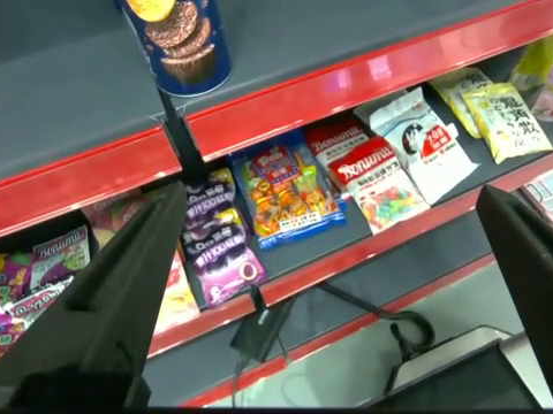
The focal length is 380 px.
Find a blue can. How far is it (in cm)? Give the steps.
Pixel: (182, 39)
Edges: (144, 51), (221, 32)
Size in pixels = sqrt((221 - 144)**2 + (51 - 32)**2) = 79 px
Real size ~ 5.7 cm
Distance = focal length * real size / size in pixels = 380 * 5.7 / 79 = 27.4 cm
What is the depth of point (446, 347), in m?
0.876
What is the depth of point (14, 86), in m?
0.318
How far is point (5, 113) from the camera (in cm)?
30.3
